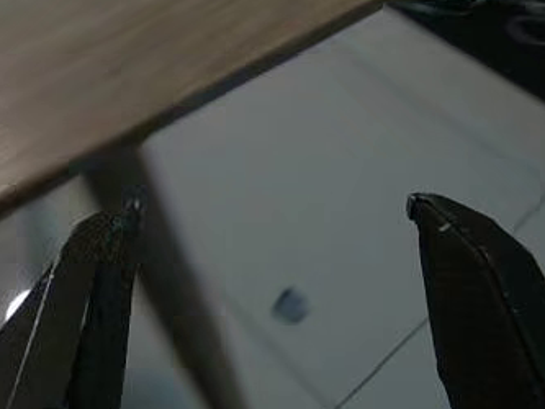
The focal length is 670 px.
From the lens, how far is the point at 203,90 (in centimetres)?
23.3

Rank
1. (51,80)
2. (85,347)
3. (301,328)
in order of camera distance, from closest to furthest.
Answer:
(85,347)
(51,80)
(301,328)

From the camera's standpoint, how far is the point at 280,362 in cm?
88.5

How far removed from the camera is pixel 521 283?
0.09m

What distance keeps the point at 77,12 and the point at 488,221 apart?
0.657ft

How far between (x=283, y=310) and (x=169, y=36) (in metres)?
0.71

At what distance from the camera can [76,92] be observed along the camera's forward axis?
22.6cm

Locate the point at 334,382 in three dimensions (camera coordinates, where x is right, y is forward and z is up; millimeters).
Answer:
(77, 878, -221)

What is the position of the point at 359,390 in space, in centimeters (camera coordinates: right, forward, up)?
(10.7, 87.5, -23.0)

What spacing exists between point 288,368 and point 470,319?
818mm

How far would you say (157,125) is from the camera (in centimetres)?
22.7

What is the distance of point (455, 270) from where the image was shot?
92 mm

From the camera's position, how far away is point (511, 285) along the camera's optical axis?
8.3 cm

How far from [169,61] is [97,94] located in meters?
0.03

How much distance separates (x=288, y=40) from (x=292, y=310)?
27.73 inches

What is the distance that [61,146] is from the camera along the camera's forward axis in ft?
0.69

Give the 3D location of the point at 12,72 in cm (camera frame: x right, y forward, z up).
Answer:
(-9.4, 23.0, 4.7)

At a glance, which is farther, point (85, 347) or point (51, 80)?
point (51, 80)

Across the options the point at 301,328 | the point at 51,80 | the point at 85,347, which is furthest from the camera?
the point at 301,328

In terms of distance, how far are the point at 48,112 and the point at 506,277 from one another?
0.18 metres

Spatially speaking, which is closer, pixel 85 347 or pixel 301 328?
pixel 85 347

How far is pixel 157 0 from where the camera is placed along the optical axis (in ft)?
0.85
